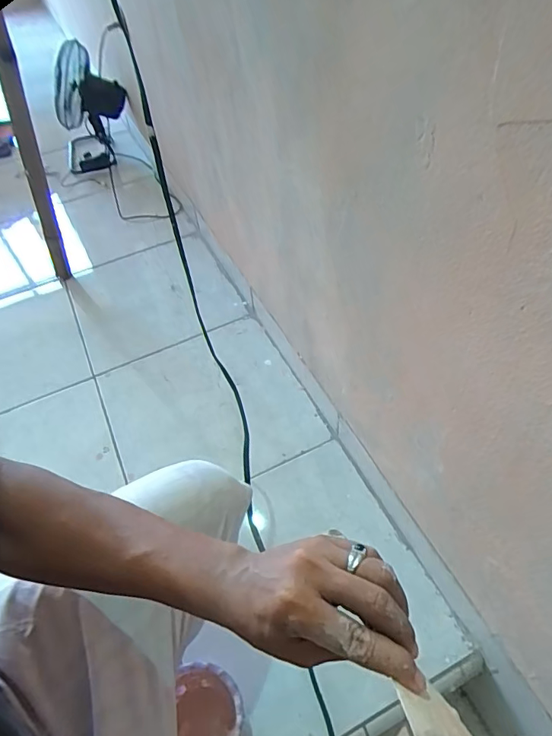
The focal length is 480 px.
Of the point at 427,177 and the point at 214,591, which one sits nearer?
the point at 214,591

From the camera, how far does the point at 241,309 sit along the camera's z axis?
116.8cm

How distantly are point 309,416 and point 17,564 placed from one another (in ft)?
2.09

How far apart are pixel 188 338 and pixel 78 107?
1.03m

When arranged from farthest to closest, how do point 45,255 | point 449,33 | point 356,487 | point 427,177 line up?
point 45,255, point 356,487, point 427,177, point 449,33

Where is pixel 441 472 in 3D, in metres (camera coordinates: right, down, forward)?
(0.203, 0.129, 0.590)

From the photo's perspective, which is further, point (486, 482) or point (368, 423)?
point (368, 423)

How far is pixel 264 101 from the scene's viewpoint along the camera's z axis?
817 mm

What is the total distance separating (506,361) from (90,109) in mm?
1659

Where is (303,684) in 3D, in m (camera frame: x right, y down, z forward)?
(0.039, 0.445, 0.674)

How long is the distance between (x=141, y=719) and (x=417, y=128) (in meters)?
0.59

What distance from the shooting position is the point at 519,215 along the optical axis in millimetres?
324

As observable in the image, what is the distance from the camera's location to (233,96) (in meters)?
0.88

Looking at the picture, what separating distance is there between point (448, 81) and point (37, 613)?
23.17 inches

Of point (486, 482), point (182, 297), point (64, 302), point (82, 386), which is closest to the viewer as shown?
point (486, 482)

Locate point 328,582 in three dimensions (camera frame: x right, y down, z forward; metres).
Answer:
(0.033, 0.134, 0.300)

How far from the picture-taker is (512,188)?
32.0 centimetres

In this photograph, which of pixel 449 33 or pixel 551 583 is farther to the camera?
pixel 551 583

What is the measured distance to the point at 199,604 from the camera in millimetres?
351

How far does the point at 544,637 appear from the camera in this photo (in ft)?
1.69

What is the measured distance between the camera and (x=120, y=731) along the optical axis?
45.3 cm

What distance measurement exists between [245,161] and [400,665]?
984 millimetres

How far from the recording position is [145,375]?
1.08 m
